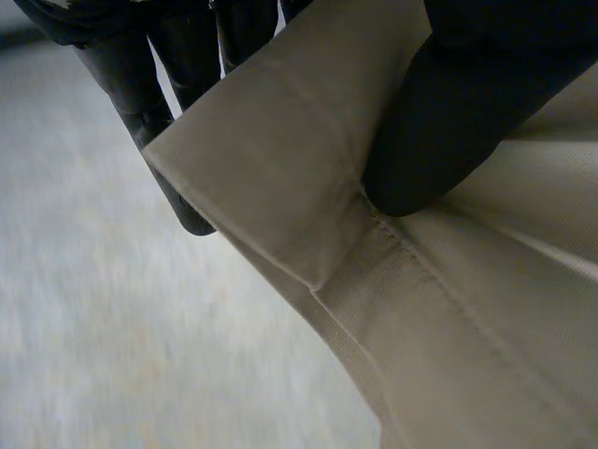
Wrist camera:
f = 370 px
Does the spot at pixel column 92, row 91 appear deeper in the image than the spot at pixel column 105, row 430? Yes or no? yes
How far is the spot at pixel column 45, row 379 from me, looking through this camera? approx. 629 mm
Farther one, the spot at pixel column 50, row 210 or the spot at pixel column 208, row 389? the spot at pixel column 50, row 210
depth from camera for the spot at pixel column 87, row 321 approx. 684 mm
